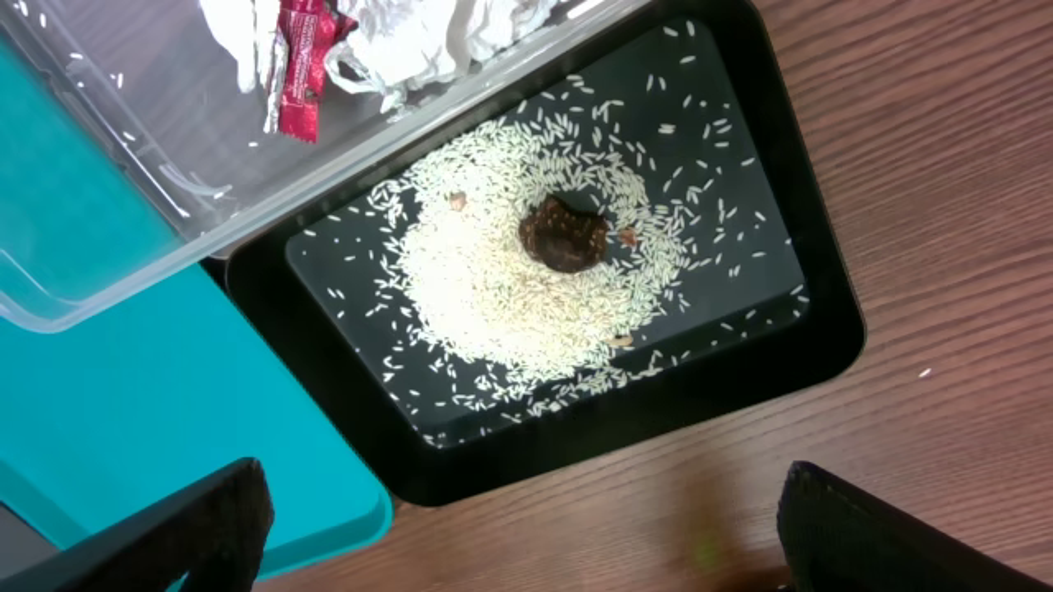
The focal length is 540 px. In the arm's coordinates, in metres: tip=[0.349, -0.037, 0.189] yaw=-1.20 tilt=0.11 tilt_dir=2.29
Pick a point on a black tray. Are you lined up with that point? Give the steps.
Black tray: at (777, 362)
Going straight down, the gripper lands at: (563, 191)
Offset right in the image ≈ 0.115 m
Offset up in the image ≈ -0.081 m
Image right, in the arm's axes = (cos(yaw), sin(yaw)) = (cos(-1.20), sin(-1.20)) = (0.362, -0.932)
Image up, in the arm's axes = (-sin(yaw), cos(yaw)) = (0.932, 0.362)
Move = offset right * image right + offset up * image up = 0.115 * (0.362, -0.932) + (-0.081) * (0.932, 0.362) = (-0.034, -0.137) m
Target = tip + move = (0.349, -0.037) + (-0.034, -0.137) = (0.315, -0.174) m
Length of the move = sqrt((-0.034)^2 + (-0.137)^2) = 0.141 m
Lined up (within 0.02 m)? 0.141 >= 0.02, so no
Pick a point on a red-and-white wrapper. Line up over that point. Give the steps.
Red-and-white wrapper: at (305, 91)
Going straight down, the gripper lands at: (563, 191)
Offset right in the image ≈ -0.107 m
Offset up in the image ≈ 0.049 m
Image right, in the arm's axes = (cos(yaw), sin(yaw)) = (cos(-1.20), sin(-1.20)) = (0.362, -0.932)
Image up, in the arm's axes = (-sin(yaw), cos(yaw)) = (0.932, 0.362)
Move = offset right * image right + offset up * image up = -0.107 * (0.362, -0.932) + 0.049 * (0.932, 0.362) = (0.007, 0.117) m
Target = tip + move = (0.349, -0.037) + (0.007, 0.117) = (0.356, 0.080) m
Length of the move = sqrt(0.007^2 + 0.117^2) = 0.117 m
Lined up before moving (within 0.02 m)? 0.117 >= 0.02, so no
